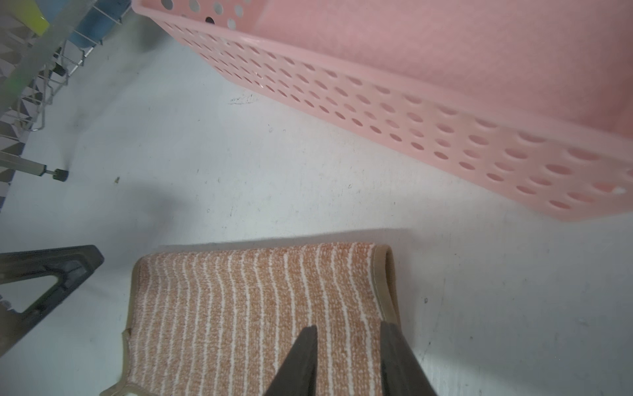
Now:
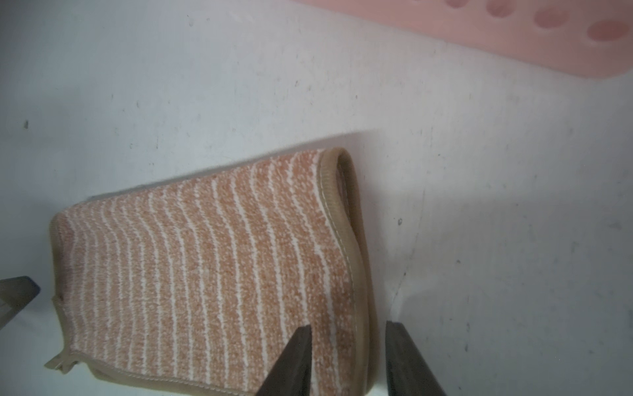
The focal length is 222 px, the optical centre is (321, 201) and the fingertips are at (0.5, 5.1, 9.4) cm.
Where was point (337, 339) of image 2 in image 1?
[375, 393]
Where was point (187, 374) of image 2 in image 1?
out of view
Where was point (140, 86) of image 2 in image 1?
[222, 167]
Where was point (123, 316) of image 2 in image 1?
[184, 355]
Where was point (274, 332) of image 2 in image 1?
[322, 382]
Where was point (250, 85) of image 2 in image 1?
[312, 181]
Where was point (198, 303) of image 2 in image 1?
[257, 350]
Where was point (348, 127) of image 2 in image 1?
[387, 223]
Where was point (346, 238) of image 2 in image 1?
[388, 312]
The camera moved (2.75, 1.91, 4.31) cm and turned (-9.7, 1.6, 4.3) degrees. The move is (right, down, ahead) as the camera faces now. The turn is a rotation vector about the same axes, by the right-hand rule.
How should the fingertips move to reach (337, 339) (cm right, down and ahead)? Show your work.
In image 1: (375, 393)
Lens distortion: small
With the camera's turn undone = (375, 393) rotated by (9.7, -1.6, -4.3) degrees = (374, 331)
Parallax in x = 374 − 337 = 37 px
Pixels from centre = 374 − 321 = 53 px
Depth = (focal length × move right − pixels from centre × move ahead) / parallax = (222 × 2.75 − 53 × 4.31) / 37 = (610.5 − 228.43) / 37 = 382.07 / 37 = 10.3 cm
Right of the camera ≈ 0.7 cm
Down from the camera ≈ 6.0 cm
Offset = (right, down, depth) − fingertips = (0.7, 6.0, 10.3) − (0.5, 5.1, 9.4) = (0.2, 0.9, 0.9) cm
Between the fingers? maybe
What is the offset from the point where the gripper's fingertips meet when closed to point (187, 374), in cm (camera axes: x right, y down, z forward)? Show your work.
In image 1: out of view, so can't triangulate
Depth by eye ≈ 13.1 cm
Right of the camera ≈ -8.0 cm
Down from the camera ≈ 9.5 cm
Offset = (right, down, depth) − fingertips = (-8.0, 9.5, 13.1) − (0.5, 5.1, 9.4) = (-8.5, 4.4, 3.7) cm
Between the fingers? no
